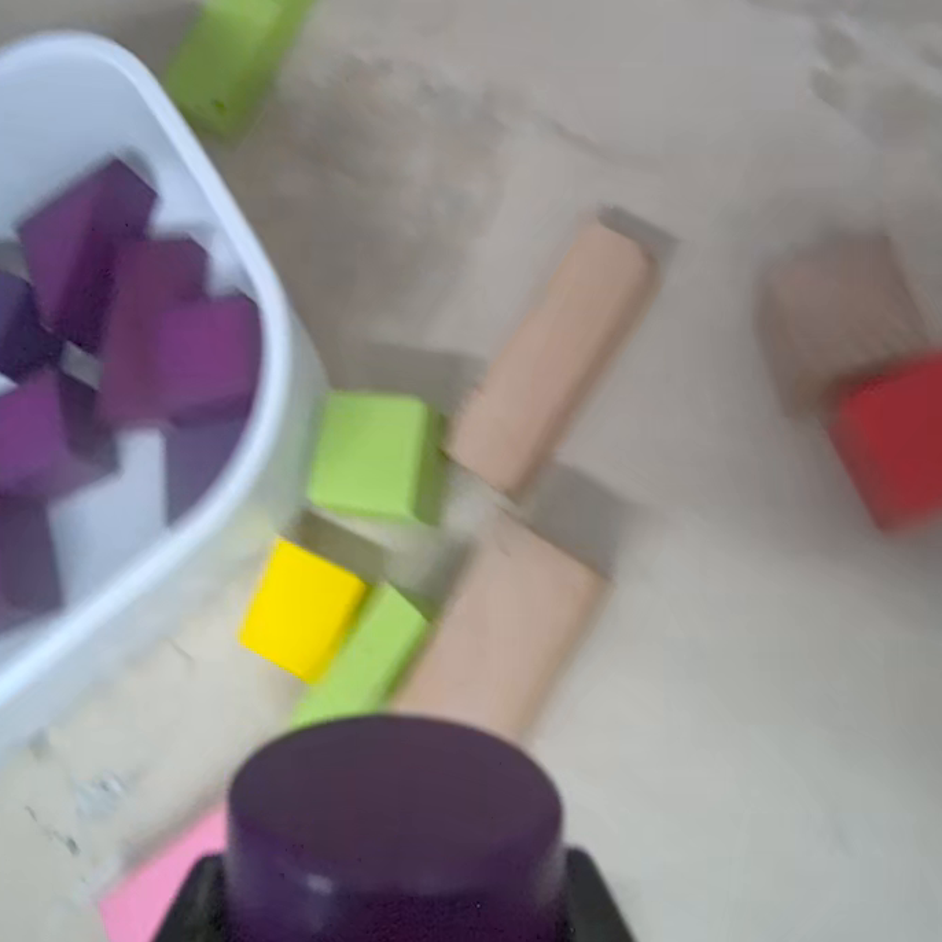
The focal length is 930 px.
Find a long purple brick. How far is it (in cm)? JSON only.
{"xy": [74, 231], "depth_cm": 30.5}
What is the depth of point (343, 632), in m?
0.259
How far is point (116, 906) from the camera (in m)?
0.259
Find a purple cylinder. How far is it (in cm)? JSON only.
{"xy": [394, 821], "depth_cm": 7.6}
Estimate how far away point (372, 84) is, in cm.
31.7
